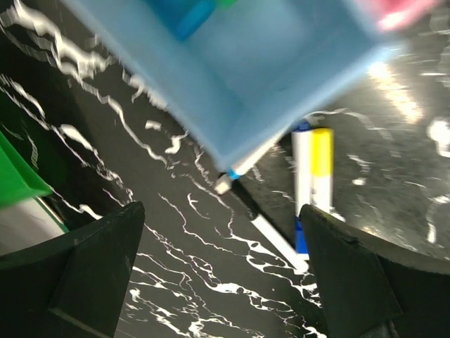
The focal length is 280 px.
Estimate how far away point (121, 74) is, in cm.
18.1
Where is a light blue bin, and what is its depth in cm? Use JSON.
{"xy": [266, 61], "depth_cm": 16.0}
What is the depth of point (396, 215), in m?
0.199
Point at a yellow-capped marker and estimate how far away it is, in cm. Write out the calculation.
Pixel: (322, 136)
Opposite edges: (311, 170), (332, 170)
Span in pixels = 332 - 311 = 21 px
Actual span ≈ 1.4 cm
Depth = focal length · actual span / span in pixels = 280 · 1.4 / 21 = 18.7 cm
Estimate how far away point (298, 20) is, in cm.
14.7
